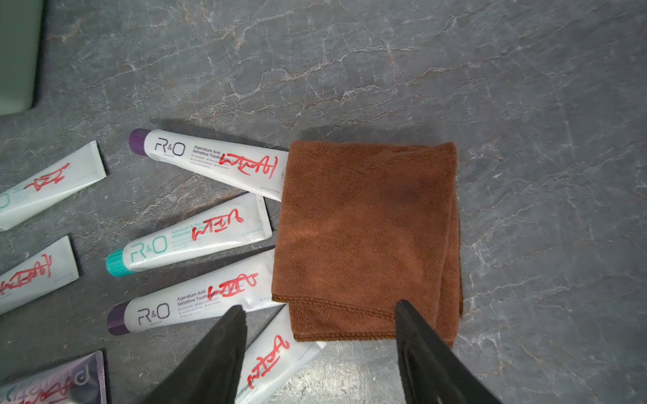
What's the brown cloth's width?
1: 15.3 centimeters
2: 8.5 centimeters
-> 1
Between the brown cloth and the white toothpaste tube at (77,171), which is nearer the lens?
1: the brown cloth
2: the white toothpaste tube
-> 1
